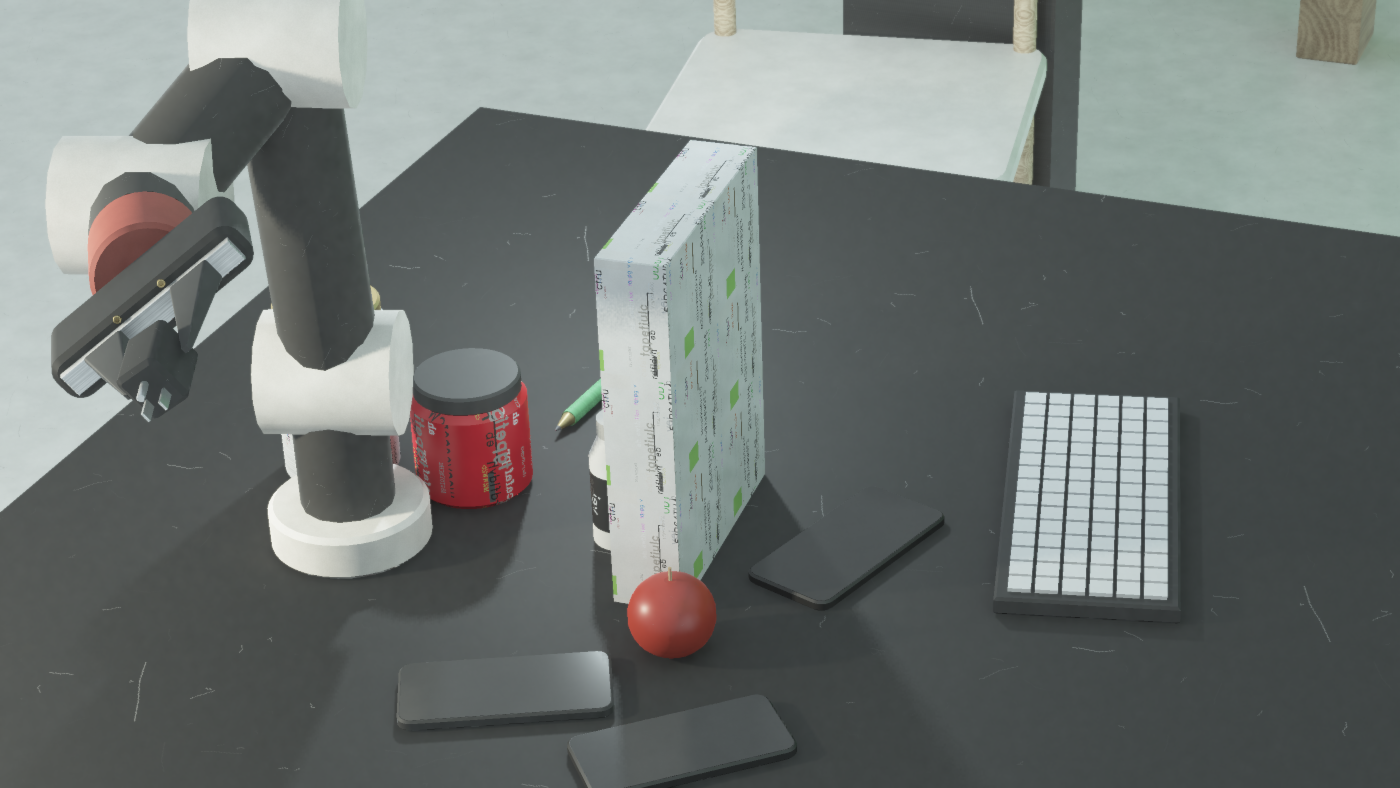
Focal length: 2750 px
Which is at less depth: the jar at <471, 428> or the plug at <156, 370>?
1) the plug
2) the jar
1)
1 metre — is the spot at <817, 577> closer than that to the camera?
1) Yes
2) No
2)
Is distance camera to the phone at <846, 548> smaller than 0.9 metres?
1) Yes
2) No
2)
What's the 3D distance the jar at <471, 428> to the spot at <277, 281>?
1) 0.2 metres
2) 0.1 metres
1)
